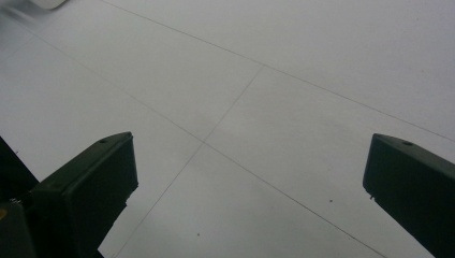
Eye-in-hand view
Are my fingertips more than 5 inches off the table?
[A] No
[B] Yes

[A] No

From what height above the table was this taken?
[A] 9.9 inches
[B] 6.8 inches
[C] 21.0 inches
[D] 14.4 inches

[B] 6.8 inches

